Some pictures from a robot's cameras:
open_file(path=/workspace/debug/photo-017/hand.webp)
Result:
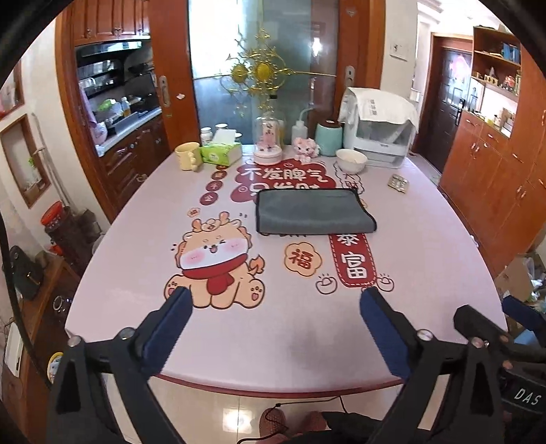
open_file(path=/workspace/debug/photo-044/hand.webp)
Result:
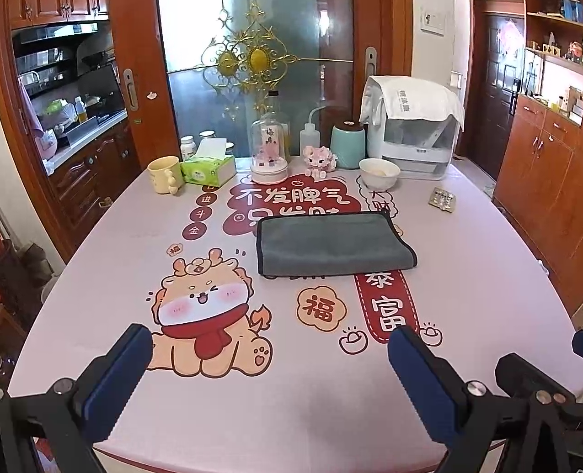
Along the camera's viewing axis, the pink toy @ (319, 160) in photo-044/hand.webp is 30.6 inches out.
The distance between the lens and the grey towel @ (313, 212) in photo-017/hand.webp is 21.3 inches.
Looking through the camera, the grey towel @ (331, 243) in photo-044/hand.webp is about 21.7 inches away.
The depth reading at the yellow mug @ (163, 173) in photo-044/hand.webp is 27.1 inches.
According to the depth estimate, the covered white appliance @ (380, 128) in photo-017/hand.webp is 26.4 inches from the camera.
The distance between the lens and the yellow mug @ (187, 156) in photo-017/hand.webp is 27.4 inches.
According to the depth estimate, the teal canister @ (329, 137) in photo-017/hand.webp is 30.3 inches from the camera.
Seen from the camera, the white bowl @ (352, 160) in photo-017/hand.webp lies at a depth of 28.3 inches.
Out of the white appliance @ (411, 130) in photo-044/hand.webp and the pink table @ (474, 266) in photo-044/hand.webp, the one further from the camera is the white appliance.
